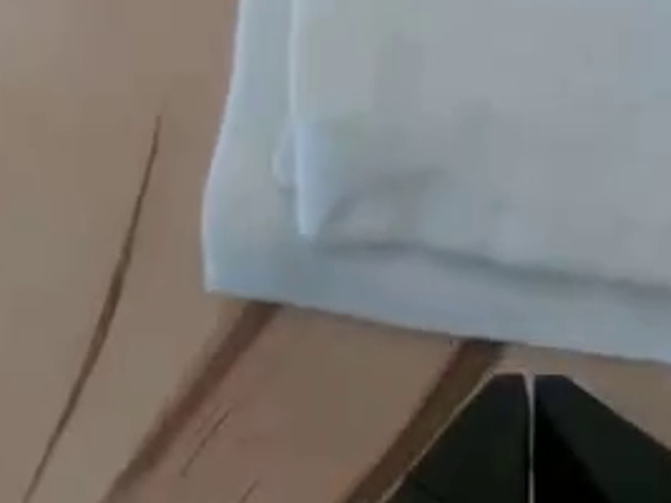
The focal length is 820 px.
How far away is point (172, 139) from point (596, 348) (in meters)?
0.07

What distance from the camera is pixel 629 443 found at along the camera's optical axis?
0.08m

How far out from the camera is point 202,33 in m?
0.14

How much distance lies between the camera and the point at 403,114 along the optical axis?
115 millimetres

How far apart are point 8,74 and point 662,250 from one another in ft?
0.36

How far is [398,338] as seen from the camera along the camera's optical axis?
0.412ft

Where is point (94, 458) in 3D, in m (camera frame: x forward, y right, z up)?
(0.138, -0.039, -0.034)

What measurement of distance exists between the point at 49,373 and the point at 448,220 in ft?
0.24

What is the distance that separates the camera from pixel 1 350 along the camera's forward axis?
143 mm

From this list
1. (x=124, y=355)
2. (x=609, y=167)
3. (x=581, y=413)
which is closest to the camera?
(x=581, y=413)

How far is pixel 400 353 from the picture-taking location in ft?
0.41

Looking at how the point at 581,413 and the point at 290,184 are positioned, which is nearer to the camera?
the point at 581,413

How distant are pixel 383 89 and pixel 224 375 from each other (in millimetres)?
52

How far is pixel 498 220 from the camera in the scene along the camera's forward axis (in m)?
0.11

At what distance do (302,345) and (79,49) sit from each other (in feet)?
0.20

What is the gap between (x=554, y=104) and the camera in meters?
0.11

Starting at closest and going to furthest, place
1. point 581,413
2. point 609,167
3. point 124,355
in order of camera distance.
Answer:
point 581,413 → point 609,167 → point 124,355

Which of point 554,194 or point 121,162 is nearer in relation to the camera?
point 554,194

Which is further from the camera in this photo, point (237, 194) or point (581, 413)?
point (237, 194)

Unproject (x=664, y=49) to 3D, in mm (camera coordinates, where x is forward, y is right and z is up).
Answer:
(109, 46, 28)

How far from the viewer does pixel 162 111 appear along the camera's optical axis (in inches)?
5.45

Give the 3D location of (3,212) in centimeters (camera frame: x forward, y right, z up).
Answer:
(14.5, -5.5, 0.6)
